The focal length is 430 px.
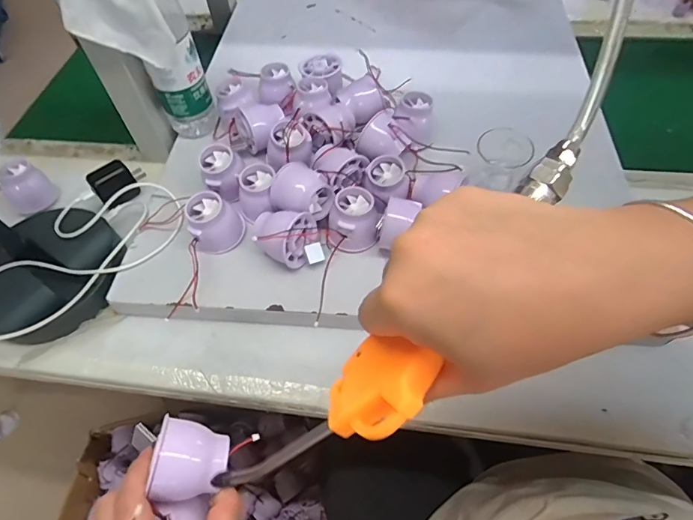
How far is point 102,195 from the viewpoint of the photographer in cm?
52.8

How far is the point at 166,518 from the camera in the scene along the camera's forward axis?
31.6 centimetres

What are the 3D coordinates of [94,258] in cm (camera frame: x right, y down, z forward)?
(-28.1, -0.1, 47.9)

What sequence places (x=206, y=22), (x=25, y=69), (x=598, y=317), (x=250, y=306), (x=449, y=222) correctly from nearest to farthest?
(x=598, y=317) → (x=449, y=222) → (x=250, y=306) → (x=206, y=22) → (x=25, y=69)

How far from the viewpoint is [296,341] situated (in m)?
0.442

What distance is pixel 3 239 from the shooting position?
48.4 cm

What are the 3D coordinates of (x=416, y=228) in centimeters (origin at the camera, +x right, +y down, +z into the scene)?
(3.1, -1.4, 18.9)

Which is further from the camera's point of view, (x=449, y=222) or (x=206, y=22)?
(x=206, y=22)

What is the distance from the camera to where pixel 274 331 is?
1.472 ft

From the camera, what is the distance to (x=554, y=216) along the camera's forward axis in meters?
0.180

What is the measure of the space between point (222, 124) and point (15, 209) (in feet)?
0.919

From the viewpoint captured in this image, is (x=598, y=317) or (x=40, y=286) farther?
(x=40, y=286)

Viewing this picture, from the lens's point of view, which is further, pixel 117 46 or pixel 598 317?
pixel 117 46

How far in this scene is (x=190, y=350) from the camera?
45.1 centimetres

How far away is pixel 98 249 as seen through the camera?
0.486 m

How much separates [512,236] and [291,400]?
1.005ft

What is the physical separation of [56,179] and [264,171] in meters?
0.321

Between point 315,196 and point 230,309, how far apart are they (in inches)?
5.82

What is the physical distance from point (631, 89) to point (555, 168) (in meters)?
0.889

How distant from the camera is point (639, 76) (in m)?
0.851

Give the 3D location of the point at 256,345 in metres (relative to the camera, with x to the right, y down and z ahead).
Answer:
(-0.093, 0.088, 0.446)

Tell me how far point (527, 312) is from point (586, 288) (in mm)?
24

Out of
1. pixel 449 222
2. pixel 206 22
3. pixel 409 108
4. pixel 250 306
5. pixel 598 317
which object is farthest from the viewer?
pixel 206 22
